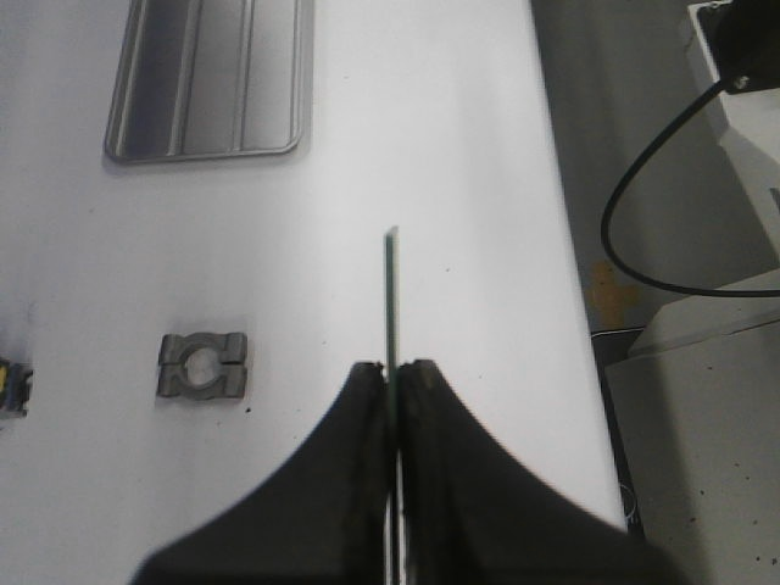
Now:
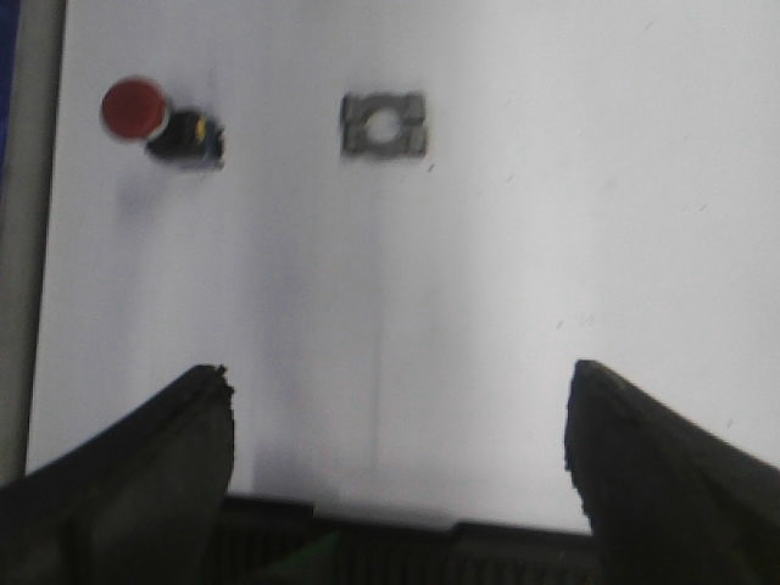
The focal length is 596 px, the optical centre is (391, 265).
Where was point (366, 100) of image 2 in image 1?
[186, 339]
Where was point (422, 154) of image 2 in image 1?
[239, 396]
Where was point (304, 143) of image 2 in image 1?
[118, 384]
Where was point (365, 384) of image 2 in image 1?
out of view
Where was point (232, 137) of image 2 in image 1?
[40, 380]
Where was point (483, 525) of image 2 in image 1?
out of view
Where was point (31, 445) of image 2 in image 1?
out of view
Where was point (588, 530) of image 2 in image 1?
out of view
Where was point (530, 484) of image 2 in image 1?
out of view
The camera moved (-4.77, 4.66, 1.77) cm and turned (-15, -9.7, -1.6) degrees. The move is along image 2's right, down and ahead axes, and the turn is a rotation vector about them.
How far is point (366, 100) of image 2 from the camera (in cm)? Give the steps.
In image 1: (186, 339)
Lens distortion: small
With the camera's turn undone = (186, 339) rotated by (15, 9.7, 1.6) degrees = (294, 178)
Parallax in y = 178 − 100 = 78 px
Pixels from centre = 178 − 265 = -87 px
Depth = (focal length × move down − pixels from centre × move ahead) ÷ parallax = (596 × 4.66 − (-87) × 1.77) ÷ 78 = (2777.36 − (-153.99)) ÷ 78 = 2931.35 ÷ 78 = 37.6 cm
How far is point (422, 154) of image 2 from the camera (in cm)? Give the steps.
In image 1: (239, 396)
Lens distortion: small
With the camera's turn undone = (239, 396) rotated by (15, 9.7, 1.6) degrees = (344, 233)
Parallax in y = 233 − 154 = 79 px
Pixels from centre = 233 − 265 = -32 px
Depth = (focal length × move down − pixels from centre × move ahead) ÷ parallax = (596 × 4.66 − (-32) × 1.77) ÷ 79 = (2777.36 − (-56.64)) ÷ 79 = 2834 ÷ 79 = 35.9 cm
